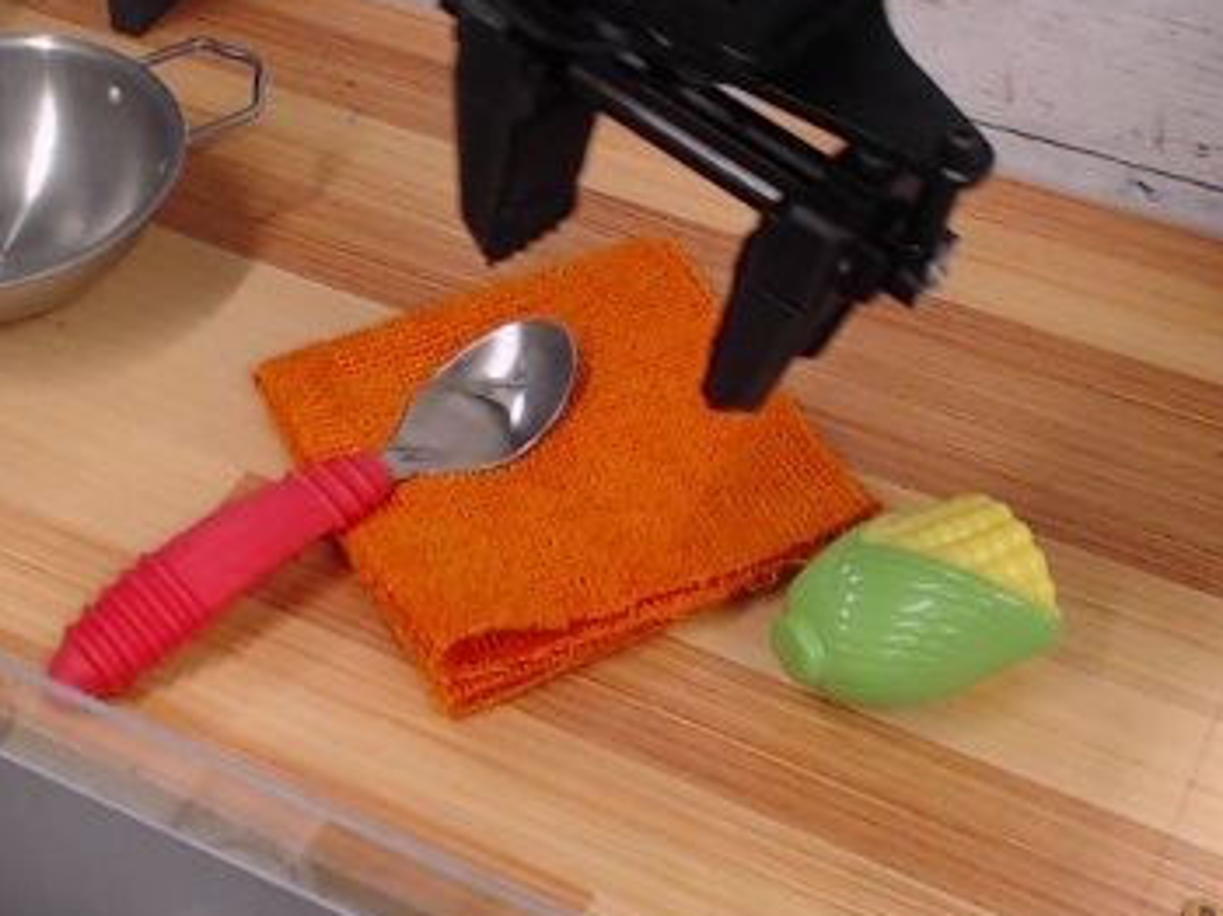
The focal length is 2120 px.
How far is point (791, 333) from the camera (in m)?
0.34
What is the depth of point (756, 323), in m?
0.35
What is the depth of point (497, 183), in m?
0.37
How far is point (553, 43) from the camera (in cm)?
35.8
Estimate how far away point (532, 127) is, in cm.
37.1
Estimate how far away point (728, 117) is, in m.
0.35
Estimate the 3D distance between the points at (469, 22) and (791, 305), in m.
0.07
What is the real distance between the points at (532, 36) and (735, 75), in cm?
4.2
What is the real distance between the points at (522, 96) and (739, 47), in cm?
4.9
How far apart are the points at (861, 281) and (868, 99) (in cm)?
3.4
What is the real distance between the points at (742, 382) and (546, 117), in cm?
5.9
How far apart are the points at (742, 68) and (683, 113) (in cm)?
2.3
